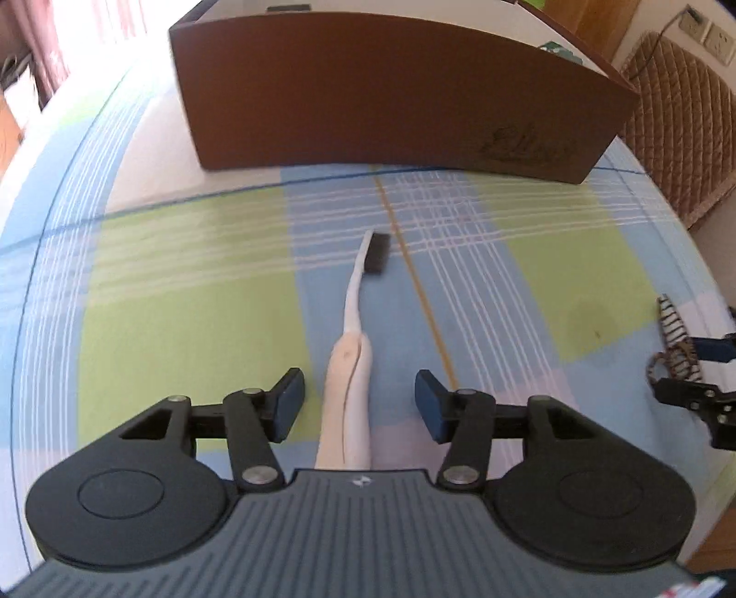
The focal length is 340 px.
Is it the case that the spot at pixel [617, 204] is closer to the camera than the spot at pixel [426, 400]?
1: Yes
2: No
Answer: 2: No
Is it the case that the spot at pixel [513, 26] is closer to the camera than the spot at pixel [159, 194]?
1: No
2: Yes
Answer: 1: No
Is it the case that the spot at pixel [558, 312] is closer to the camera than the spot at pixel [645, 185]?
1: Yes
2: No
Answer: 1: Yes
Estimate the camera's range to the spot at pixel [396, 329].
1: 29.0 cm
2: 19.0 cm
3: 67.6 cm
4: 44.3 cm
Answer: 2: 19.0 cm
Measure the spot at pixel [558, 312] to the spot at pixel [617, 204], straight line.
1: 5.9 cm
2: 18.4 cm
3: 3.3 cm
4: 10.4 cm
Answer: 2: 18.4 cm
